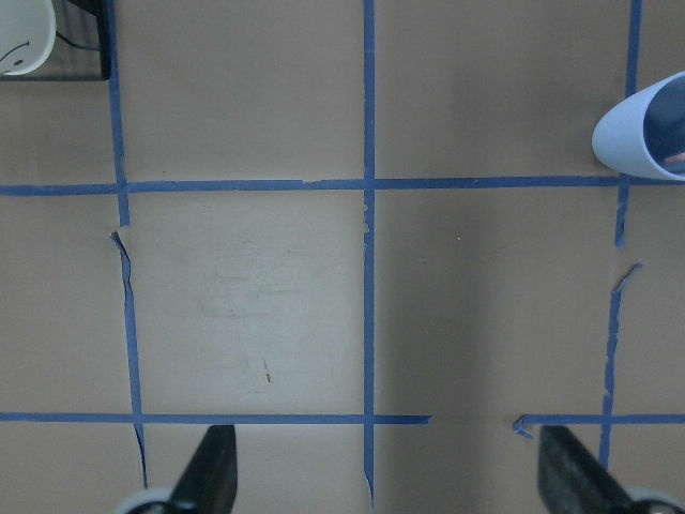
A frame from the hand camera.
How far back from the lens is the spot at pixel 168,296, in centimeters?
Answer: Roughly 50.0 centimeters
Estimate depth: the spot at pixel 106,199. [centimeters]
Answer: Roughly 48.7 centimeters
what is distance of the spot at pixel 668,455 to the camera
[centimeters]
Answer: Roughly 50.6 centimeters
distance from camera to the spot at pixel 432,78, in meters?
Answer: Roughly 0.462 meters
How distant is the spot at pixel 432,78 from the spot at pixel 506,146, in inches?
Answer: Roughly 3.7 inches
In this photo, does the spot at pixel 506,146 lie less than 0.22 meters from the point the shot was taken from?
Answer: Nope
